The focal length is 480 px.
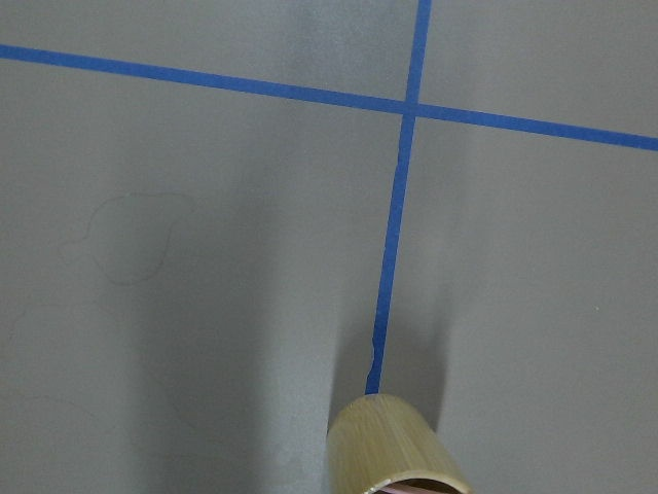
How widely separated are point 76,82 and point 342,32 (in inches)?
8.10

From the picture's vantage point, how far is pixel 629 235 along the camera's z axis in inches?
14.60

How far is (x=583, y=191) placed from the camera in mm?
370

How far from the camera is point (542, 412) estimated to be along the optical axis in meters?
0.368

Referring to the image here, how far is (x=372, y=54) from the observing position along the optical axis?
0.366 m

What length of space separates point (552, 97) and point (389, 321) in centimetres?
21.6

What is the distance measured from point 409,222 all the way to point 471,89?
0.114 m

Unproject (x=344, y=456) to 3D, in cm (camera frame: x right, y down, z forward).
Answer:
(0.9, 12.6, 28.4)

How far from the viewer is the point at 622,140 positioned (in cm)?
37.1

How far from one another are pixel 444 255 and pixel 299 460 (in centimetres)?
19.2

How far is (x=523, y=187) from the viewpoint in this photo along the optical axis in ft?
1.209

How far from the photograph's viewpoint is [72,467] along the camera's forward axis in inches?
14.03

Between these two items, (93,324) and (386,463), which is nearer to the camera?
(386,463)

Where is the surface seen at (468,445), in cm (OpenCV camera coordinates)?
(10.6, 15.4, 36.6)

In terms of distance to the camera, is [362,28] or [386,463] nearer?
[386,463]

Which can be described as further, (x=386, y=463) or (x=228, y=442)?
(x=228, y=442)

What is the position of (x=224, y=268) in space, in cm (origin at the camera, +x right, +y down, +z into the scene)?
(-8.0, 1.7, 36.2)

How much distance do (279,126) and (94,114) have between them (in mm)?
140

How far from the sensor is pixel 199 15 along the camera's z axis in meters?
0.362

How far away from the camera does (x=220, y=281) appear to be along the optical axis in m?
0.361

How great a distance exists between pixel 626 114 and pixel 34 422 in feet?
1.680
